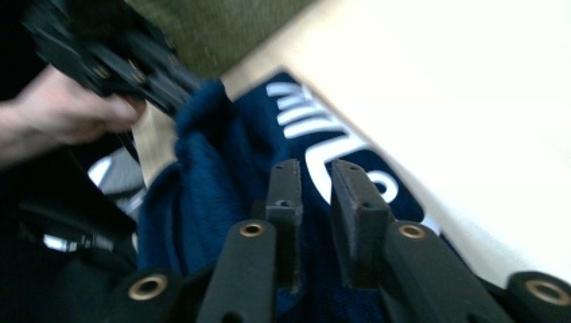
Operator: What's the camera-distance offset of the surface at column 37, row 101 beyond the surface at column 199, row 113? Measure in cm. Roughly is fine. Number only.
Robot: 4
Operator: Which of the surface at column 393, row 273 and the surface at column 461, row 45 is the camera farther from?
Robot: surface at column 461, row 45
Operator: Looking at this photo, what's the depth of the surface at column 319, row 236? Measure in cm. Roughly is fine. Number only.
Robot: 16
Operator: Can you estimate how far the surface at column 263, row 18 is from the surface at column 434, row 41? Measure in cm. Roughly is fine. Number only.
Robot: 18
